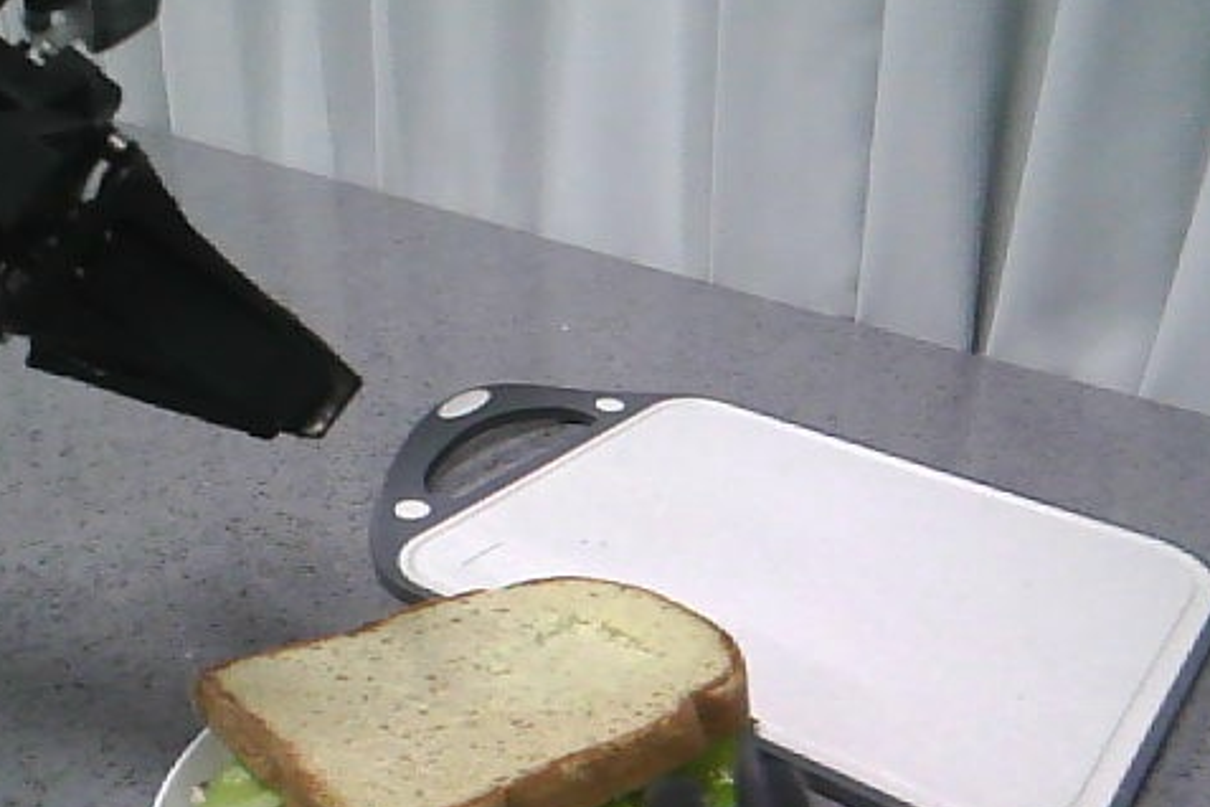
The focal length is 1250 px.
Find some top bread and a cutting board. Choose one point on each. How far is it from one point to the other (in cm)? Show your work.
Top bread: at (422, 737), depth ≈ 33.8 cm
Cutting board: at (975, 653), depth ≈ 49.6 cm
Gap across the image ≈ 18.4 cm
Depth gap = 49.6 - 33.8 = 15.8 cm
Distance = √(gap across the image² + depth gap²) = √(18.4² + 15.8²) = 24.3 cm
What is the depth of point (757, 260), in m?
0.854
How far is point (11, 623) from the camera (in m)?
0.481
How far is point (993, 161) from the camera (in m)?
0.752
